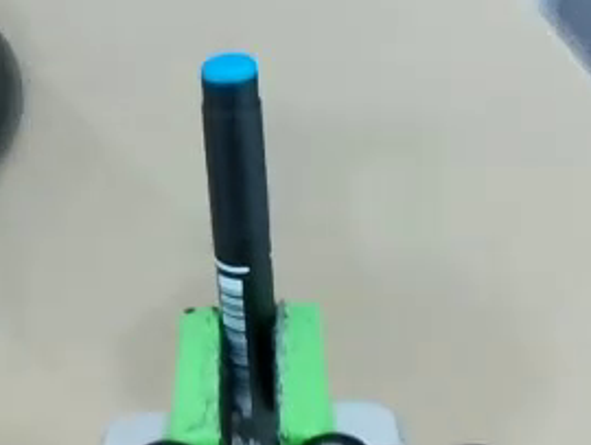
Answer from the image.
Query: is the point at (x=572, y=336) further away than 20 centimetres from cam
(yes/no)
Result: Yes.
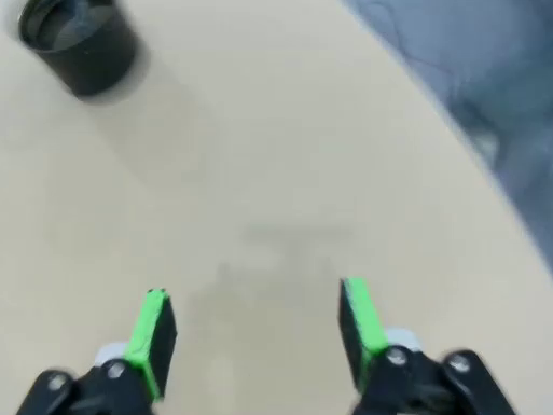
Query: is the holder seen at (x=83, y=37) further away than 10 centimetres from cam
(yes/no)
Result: Yes.
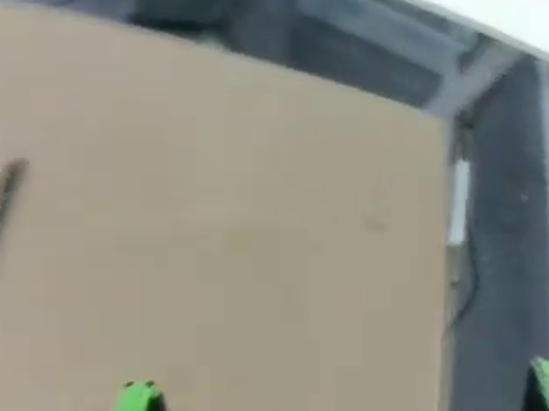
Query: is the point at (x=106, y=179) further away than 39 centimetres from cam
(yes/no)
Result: Yes.
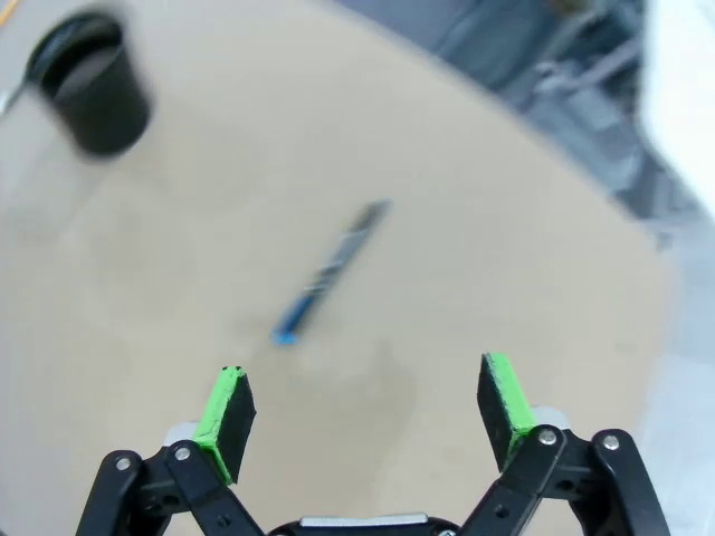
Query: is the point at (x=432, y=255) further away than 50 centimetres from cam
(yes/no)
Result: No.
